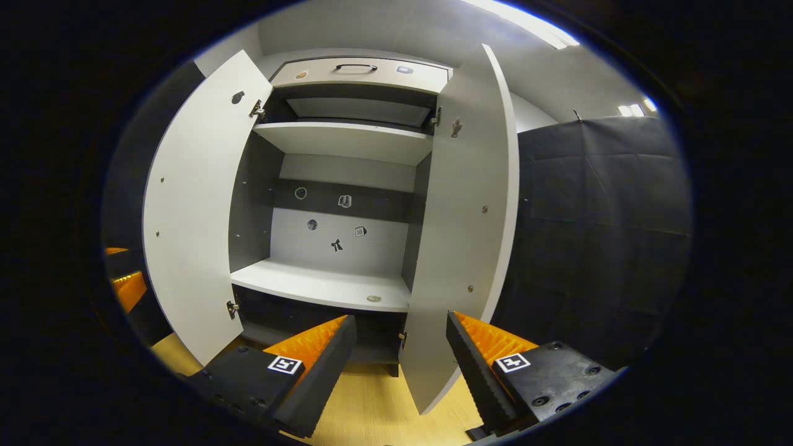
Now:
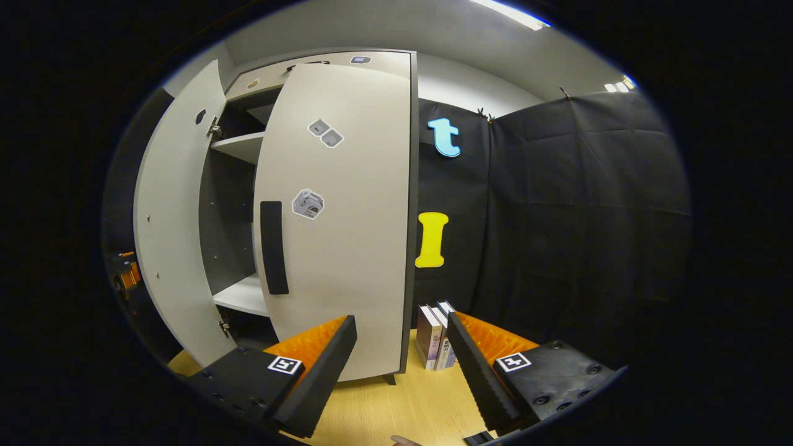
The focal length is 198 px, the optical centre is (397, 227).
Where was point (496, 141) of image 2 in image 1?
hidden
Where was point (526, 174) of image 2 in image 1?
[531, 190]
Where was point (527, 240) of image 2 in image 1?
[526, 251]
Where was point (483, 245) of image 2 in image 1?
hidden
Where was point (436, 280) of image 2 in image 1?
hidden
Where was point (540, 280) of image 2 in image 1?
[535, 289]
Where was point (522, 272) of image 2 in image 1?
[519, 281]
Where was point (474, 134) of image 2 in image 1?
hidden
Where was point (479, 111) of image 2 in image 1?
hidden
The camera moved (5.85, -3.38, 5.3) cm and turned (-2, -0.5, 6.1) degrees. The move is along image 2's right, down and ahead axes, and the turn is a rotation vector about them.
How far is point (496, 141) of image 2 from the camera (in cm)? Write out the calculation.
Match in image 1: hidden, so can't triangulate
Depth by eye ≈ 103.6 cm
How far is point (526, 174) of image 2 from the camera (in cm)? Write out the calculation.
Match in image 1: (531, 190)
Lens distortion: too large to triangulate
Depth by eye ≈ 84.9 cm
